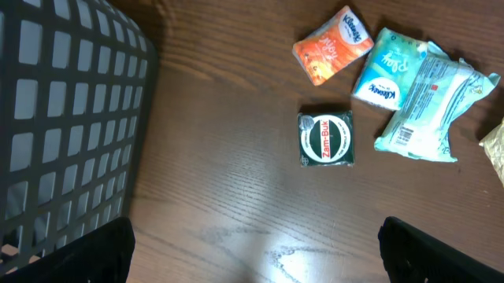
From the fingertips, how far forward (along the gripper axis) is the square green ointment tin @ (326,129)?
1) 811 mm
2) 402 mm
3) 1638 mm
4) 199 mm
4
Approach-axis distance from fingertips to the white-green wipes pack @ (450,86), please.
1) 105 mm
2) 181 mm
2
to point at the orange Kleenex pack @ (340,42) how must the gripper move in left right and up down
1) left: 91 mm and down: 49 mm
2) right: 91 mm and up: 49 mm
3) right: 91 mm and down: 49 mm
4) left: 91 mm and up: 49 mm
2
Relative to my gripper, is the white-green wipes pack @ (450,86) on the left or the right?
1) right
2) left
1
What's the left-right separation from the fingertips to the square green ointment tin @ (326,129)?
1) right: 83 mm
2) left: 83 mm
1
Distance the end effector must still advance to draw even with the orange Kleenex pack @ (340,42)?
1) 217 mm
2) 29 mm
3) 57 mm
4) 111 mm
1
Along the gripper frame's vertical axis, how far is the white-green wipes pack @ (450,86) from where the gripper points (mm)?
up: 11 mm
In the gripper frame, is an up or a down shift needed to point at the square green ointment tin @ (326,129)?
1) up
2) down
2
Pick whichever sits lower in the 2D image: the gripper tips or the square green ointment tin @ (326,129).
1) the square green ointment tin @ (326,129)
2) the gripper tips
2
